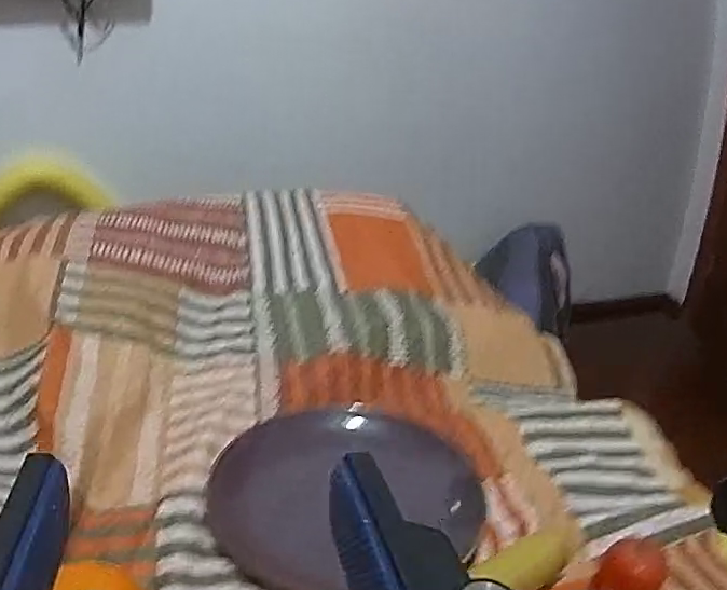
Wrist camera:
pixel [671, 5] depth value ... 182.4cm
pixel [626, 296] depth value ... 224.9cm
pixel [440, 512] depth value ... 44.2cm
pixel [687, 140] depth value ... 208.3cm
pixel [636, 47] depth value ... 182.7cm
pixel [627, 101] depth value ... 189.0cm
